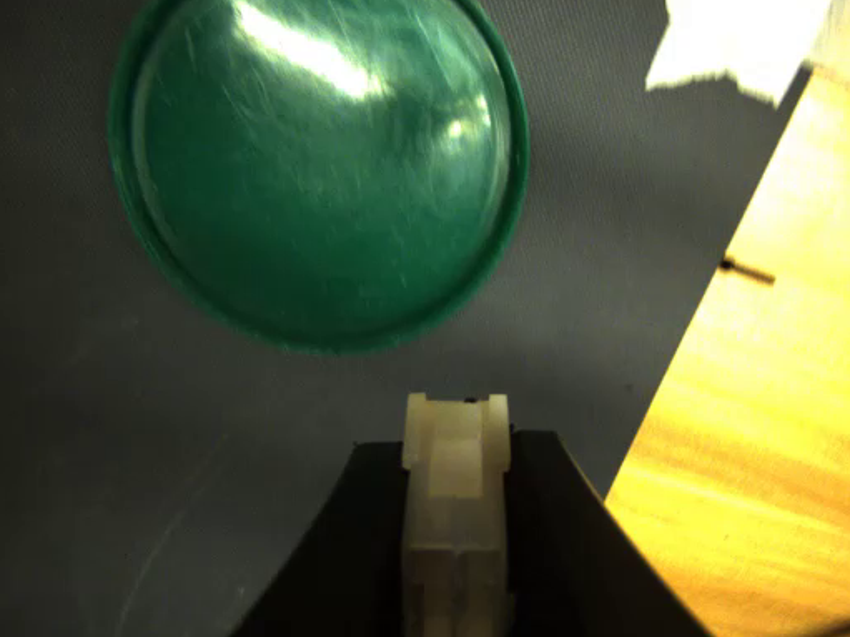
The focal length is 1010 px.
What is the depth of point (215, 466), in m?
0.222
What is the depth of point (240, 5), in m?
0.182
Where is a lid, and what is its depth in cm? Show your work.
Position in the image: (318, 147)
Opposite edges: (110, 153), (528, 153)
Apparent span = 528 - 110 = 418 px
Real span ~ 8.0 cm
Depth = focal length * real span / apparent span = 1010 * 8.0 / 418 = 19.3 cm
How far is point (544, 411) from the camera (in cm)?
21.9
